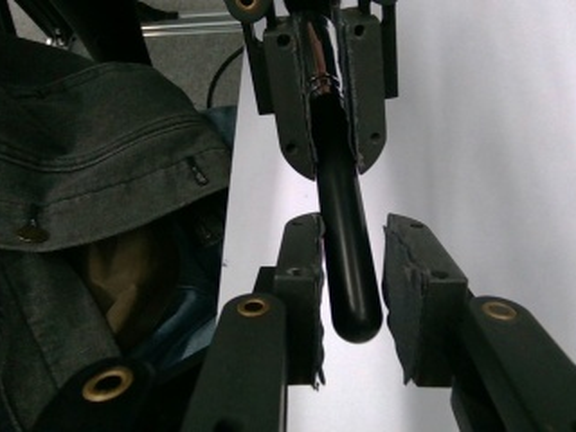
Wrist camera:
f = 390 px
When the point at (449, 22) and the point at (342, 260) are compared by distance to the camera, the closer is the point at (342, 260).
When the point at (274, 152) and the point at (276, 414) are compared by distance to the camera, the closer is the point at (276, 414).
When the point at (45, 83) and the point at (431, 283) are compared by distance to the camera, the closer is the point at (431, 283).
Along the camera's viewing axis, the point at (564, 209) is 19.4 cm out.
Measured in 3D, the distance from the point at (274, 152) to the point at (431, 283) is 18.2 cm.
